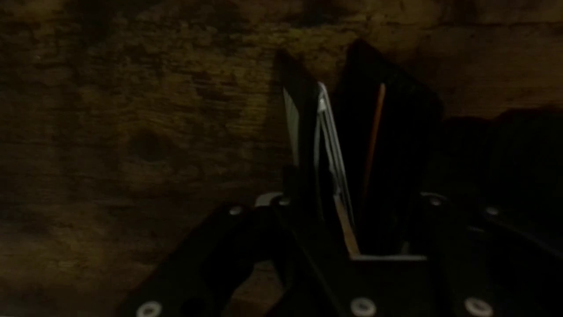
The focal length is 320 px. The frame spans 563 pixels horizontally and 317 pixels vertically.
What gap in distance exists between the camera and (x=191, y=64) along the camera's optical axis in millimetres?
196

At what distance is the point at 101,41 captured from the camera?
0.638 feet

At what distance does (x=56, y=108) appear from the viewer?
0.22 meters

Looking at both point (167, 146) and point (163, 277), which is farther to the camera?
point (167, 146)

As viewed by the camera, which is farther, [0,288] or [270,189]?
[0,288]

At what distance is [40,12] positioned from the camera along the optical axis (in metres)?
0.19

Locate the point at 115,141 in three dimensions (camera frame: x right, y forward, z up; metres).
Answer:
(-0.119, 0.228, 0.013)

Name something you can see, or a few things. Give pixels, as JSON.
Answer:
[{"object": "wallet", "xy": [398, 145]}]

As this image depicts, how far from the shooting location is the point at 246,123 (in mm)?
211

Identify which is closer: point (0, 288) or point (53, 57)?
point (53, 57)

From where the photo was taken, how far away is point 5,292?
12.93 inches

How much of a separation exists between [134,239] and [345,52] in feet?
0.74

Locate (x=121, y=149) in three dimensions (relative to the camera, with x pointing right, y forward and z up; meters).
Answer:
(-0.116, 0.231, 0.007)

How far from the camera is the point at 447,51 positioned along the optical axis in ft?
0.58

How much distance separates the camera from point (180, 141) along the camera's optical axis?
223 millimetres

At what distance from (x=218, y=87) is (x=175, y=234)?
0.445ft

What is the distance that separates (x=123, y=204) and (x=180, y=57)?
13.2 centimetres

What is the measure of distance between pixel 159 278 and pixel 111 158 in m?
0.18
